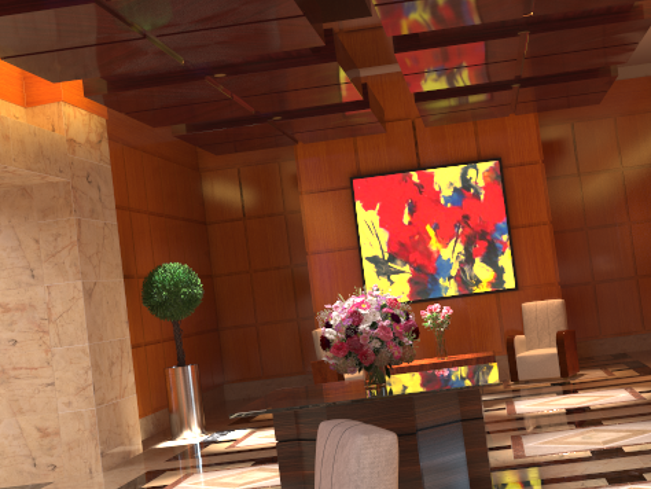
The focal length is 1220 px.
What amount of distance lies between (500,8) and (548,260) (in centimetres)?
728

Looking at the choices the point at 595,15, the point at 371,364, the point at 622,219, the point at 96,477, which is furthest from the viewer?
the point at 622,219

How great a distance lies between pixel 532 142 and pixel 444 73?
4.70 meters

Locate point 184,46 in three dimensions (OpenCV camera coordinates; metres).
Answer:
(-1.01, -1.44, 8.83)

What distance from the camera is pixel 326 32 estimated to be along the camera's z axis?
33.2ft

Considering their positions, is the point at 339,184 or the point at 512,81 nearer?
the point at 512,81

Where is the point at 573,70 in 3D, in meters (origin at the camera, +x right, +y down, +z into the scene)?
(2.59, -1.82, 12.57)

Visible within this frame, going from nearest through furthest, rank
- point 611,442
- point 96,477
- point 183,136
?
point 611,442
point 96,477
point 183,136

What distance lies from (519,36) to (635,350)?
8889 millimetres

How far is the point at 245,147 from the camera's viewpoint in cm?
1491

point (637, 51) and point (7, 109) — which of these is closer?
point (7, 109)

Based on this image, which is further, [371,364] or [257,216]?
[257,216]

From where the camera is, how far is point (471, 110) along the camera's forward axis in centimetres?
1398

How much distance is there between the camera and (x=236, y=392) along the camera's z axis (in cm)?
1838

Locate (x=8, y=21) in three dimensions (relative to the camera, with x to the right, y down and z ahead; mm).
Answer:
(-1943, -1376, 7580)

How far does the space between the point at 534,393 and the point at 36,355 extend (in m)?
5.41

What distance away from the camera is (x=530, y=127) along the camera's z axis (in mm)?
15692

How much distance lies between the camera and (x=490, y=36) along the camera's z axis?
9.93 metres

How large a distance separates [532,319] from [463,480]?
7807mm

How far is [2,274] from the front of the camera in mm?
11655

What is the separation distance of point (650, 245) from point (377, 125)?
5.46 m

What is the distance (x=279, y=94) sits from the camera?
11.4 meters

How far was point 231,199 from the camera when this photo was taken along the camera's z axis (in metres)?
18.4
